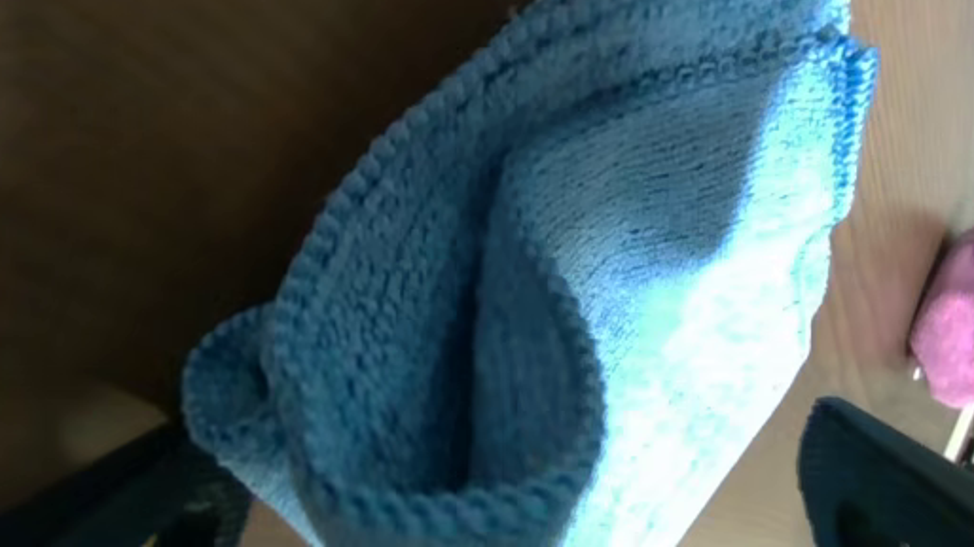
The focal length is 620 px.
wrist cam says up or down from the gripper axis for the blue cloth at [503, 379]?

up

